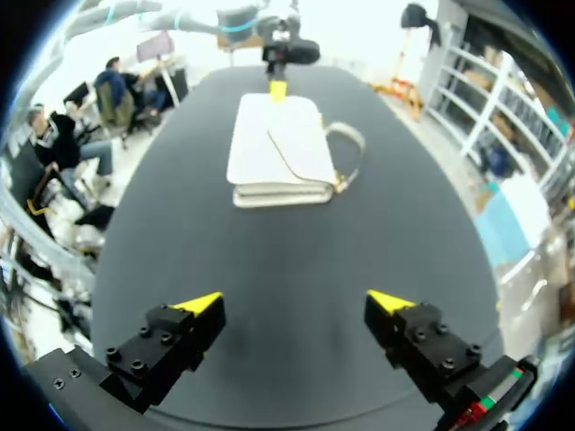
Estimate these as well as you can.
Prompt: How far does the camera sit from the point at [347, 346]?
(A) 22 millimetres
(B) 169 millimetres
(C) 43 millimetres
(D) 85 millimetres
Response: B

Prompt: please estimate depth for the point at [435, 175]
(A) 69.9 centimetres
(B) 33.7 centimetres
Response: B

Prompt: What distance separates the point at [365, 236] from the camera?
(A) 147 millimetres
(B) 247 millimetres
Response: B

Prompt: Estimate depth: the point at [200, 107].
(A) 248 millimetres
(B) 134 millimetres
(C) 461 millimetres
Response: C

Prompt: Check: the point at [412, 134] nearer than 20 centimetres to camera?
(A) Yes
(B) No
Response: B

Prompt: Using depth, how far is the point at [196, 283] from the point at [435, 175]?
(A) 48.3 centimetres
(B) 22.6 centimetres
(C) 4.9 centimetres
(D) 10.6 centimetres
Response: A

